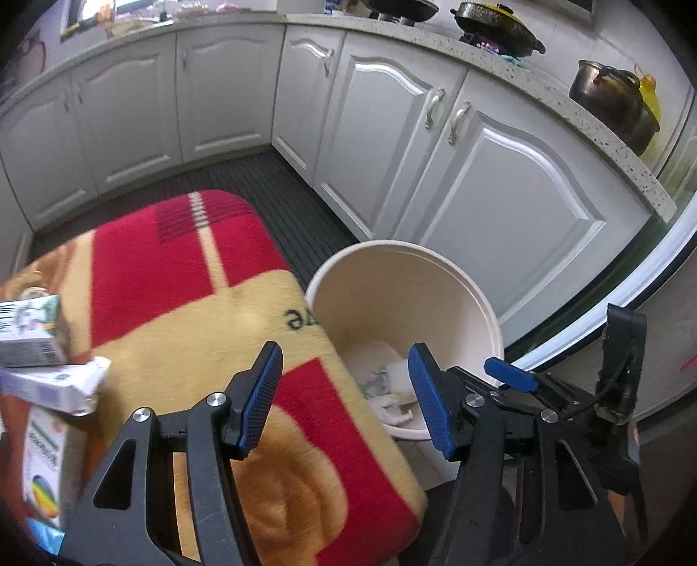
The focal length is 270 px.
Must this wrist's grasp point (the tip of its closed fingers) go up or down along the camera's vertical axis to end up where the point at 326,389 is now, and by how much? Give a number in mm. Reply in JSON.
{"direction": "down", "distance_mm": 39}

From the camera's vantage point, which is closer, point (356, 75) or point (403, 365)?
point (403, 365)

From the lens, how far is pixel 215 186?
105.0 centimetres

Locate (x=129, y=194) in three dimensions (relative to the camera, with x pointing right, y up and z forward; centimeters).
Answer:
(-103.0, 42.9, 91.9)

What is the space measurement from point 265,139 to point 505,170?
1197mm

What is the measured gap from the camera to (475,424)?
6.5 centimetres

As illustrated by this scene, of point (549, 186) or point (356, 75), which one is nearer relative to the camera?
point (549, 186)

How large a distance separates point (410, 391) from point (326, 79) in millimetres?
948

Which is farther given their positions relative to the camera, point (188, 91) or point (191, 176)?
point (191, 176)

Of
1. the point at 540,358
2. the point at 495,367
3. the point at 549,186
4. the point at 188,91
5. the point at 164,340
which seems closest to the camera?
the point at 164,340

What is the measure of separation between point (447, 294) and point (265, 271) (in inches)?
11.31

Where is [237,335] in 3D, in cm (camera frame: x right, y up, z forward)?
(-7.9, -3.8, 18.4)

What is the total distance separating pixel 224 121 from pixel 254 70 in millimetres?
282

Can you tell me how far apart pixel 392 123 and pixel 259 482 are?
2.455 ft

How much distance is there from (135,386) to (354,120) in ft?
2.726

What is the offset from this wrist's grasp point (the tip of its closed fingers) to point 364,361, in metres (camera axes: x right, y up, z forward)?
(0.038, -0.115, 0.373)

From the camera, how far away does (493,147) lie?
424mm

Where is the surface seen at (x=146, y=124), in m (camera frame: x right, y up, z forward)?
(-0.845, 0.681, 0.753)

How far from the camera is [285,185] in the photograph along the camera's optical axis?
113.0 centimetres

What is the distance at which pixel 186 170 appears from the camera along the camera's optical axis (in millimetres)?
1070

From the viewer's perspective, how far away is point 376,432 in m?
0.168

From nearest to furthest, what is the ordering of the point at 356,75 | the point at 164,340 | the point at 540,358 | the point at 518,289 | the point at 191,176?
the point at 164,340 → the point at 540,358 → the point at 518,289 → the point at 356,75 → the point at 191,176

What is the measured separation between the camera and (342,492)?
0.135 metres

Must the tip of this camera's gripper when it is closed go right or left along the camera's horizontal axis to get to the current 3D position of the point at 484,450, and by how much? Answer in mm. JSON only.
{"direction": "right", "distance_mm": 37}

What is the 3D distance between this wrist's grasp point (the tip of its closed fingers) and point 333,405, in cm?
6.4

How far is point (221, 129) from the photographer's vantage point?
1025mm

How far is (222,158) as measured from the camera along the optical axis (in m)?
1.151
